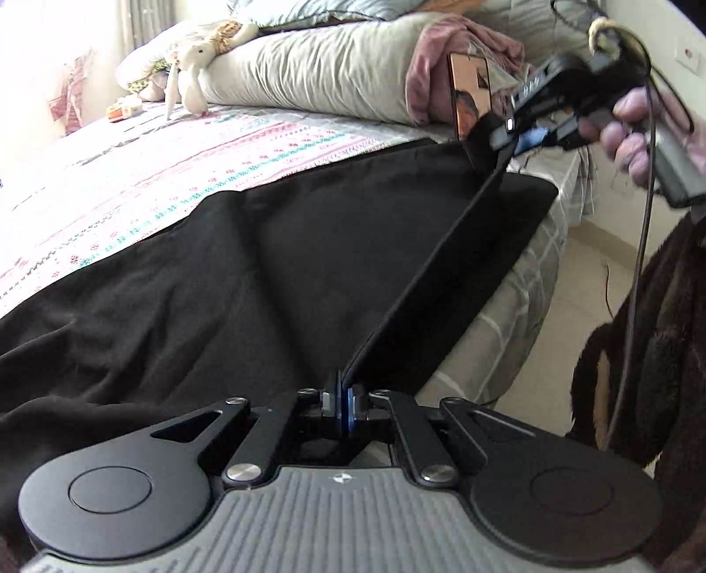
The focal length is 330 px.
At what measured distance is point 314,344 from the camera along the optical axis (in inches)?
7.30

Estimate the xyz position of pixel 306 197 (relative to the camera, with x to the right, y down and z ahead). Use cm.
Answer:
(-3.6, -10.1, 30.5)

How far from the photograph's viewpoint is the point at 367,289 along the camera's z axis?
0.215 m

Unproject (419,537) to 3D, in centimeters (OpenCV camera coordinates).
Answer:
(1.2, 3.9, 4.3)

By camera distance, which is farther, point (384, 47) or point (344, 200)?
point (384, 47)

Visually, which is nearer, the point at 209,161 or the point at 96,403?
the point at 96,403

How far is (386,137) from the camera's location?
1.529 ft

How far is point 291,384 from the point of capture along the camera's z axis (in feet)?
0.538

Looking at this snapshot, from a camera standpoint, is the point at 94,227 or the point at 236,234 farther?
the point at 94,227

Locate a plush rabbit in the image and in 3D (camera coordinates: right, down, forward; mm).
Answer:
[194, 66], at (-366, -580, 599)

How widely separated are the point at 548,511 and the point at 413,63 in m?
0.529

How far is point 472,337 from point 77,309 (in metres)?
0.289

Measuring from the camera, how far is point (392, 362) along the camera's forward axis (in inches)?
6.45

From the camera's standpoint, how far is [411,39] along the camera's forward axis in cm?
37.7

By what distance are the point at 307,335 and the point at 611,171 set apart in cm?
114.7

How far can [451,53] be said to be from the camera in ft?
1.205

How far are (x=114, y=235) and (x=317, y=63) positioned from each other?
439 mm

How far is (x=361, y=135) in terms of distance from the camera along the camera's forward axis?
47.1 centimetres

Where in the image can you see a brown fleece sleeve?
(640,353)

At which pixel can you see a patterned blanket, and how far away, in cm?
(133, 176), 40.9 cm
